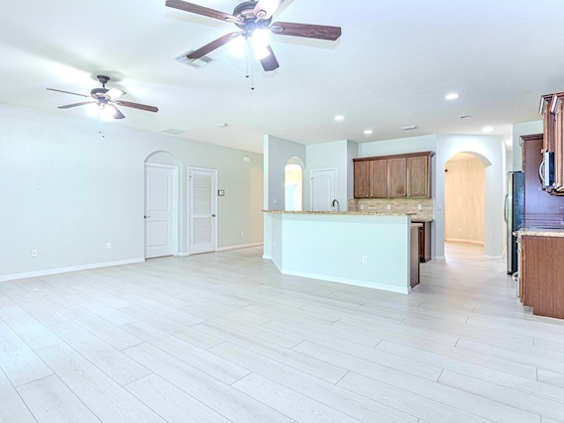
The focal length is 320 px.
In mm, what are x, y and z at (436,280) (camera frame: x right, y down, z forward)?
(2360, 1062, 4964)

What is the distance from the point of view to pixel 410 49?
3129 millimetres

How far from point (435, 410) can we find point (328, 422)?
24.4 inches

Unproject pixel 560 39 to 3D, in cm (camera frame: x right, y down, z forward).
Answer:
(253, -157, 300)

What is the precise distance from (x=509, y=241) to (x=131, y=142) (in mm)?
7113

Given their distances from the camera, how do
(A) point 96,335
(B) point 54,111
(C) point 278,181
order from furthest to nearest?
(C) point 278,181
(B) point 54,111
(A) point 96,335

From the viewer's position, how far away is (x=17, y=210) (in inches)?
190

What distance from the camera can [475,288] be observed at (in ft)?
14.8

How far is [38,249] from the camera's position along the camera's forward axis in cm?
506

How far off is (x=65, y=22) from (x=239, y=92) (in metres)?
2.10

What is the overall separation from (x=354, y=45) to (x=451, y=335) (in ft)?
9.16

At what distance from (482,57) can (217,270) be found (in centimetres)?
470

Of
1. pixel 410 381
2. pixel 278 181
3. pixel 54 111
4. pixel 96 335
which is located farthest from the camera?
pixel 278 181

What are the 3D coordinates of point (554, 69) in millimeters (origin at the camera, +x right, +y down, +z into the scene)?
(3035, -1583, 3673)

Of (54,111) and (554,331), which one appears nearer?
(554,331)

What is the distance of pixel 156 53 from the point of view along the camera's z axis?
3148 mm

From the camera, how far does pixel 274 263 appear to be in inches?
248

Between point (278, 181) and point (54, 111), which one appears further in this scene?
point (278, 181)

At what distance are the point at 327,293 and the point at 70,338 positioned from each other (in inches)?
111

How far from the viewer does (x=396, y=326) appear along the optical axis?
3043 millimetres

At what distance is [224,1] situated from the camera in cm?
236

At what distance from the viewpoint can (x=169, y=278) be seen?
4908 mm
